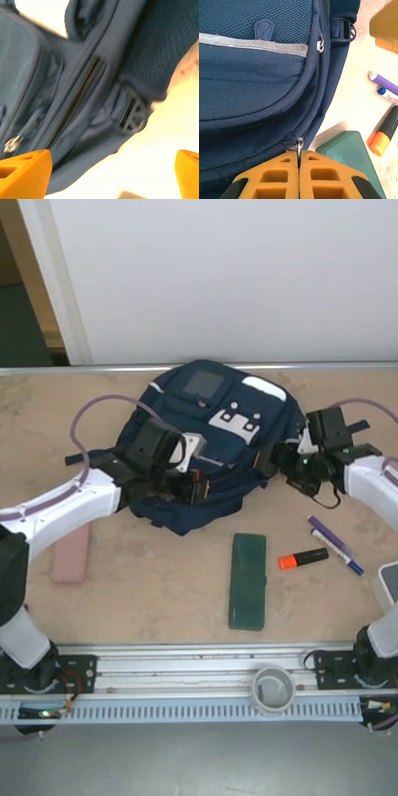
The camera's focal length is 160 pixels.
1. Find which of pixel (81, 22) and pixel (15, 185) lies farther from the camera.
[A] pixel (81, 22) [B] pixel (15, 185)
A
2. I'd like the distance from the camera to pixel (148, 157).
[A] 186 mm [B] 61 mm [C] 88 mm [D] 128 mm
A
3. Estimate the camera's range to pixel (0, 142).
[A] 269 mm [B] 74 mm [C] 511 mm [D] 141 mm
D
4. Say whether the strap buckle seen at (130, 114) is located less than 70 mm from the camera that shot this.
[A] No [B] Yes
A
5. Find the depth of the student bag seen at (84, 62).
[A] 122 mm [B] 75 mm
A
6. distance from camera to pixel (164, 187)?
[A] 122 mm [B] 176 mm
B
